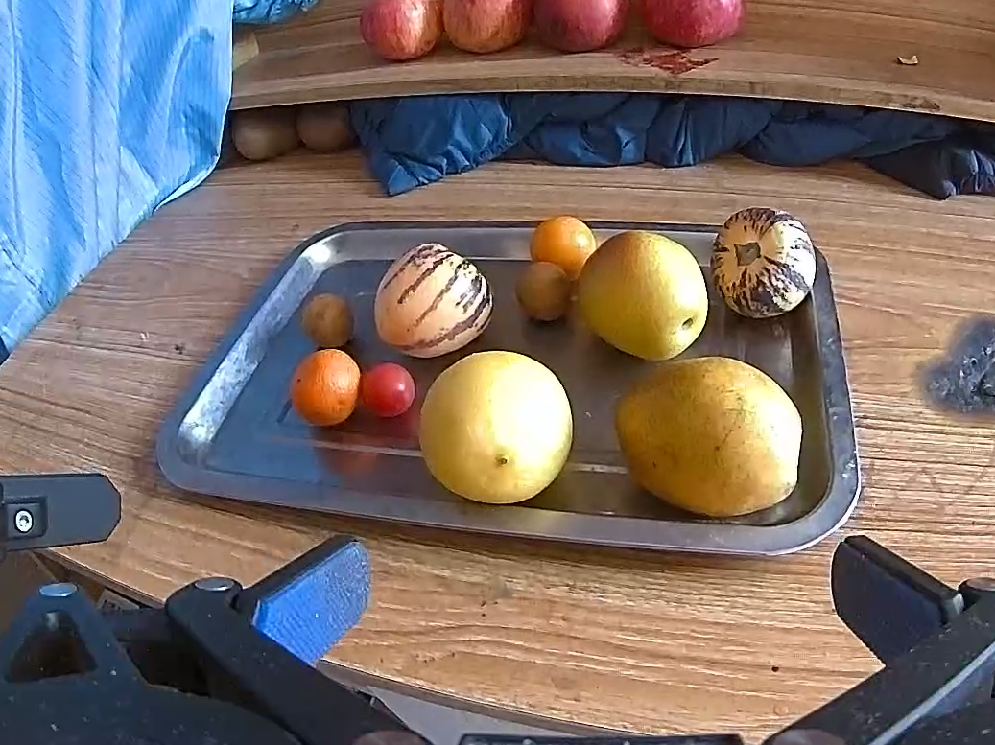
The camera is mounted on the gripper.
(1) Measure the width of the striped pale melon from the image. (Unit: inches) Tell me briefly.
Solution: About 2.0 inches, judging by the image.
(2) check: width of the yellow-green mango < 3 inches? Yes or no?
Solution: Yes
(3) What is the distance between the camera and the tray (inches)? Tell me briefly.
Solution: Close to 12.4 inches.
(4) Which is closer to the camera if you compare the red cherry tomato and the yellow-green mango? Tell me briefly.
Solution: Looks like the yellow-green mango.
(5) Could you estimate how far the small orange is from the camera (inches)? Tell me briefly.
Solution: Approximately 11.5 inches.
